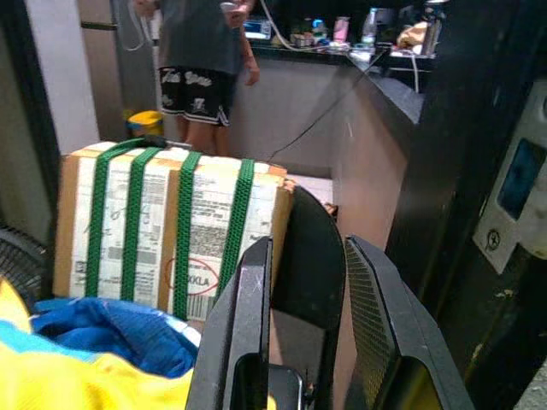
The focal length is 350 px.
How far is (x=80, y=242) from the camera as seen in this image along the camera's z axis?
369 millimetres

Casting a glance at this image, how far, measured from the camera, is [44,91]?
1.010m

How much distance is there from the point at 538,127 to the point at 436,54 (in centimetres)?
8.5

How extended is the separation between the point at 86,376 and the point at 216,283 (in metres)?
0.171

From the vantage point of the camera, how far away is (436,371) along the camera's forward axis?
0.209 feet

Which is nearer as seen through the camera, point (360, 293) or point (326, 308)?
point (360, 293)

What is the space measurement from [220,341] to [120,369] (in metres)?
0.217

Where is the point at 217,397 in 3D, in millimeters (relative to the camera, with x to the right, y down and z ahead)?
(-10, 35, 61)

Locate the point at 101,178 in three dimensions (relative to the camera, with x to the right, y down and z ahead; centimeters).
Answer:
(-17.9, -2.4, 36.2)

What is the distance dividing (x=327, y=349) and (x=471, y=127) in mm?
399

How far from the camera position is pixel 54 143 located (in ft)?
3.485

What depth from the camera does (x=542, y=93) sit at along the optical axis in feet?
0.399

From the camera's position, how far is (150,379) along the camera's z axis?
24.9 cm

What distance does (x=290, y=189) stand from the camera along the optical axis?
1.186 ft

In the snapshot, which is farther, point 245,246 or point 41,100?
point 41,100

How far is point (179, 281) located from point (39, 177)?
0.955 metres

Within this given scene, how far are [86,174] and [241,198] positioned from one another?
0.547 feet

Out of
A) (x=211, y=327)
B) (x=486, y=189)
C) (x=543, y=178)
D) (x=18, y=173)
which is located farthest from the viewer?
(x=18, y=173)

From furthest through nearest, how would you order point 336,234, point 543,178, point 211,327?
point 336,234 → point 543,178 → point 211,327

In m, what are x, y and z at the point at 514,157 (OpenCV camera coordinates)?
(0.095, -0.017, 0.136)

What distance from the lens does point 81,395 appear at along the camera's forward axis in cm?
18.1

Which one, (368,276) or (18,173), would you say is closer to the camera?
(368,276)

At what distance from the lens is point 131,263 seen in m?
0.364
